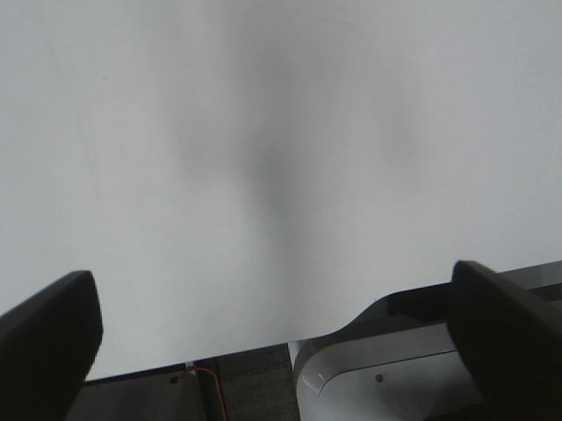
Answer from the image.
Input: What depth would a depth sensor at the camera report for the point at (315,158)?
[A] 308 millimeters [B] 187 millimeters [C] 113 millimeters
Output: [A] 308 millimeters
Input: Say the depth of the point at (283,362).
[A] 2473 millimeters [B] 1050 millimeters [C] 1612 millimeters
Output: [B] 1050 millimeters
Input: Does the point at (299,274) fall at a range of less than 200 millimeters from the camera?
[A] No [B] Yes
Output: [A] No
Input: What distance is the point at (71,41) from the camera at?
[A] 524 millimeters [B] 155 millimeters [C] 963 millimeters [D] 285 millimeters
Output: [D] 285 millimeters
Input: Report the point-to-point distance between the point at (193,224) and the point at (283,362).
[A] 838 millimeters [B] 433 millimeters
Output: [A] 838 millimeters
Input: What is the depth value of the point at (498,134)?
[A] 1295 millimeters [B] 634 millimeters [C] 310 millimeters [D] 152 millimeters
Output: [C] 310 millimeters
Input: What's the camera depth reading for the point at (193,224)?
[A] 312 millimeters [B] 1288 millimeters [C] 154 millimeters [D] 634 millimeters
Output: [A] 312 millimeters
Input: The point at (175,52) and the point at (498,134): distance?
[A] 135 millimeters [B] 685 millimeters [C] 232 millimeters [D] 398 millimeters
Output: [C] 232 millimeters
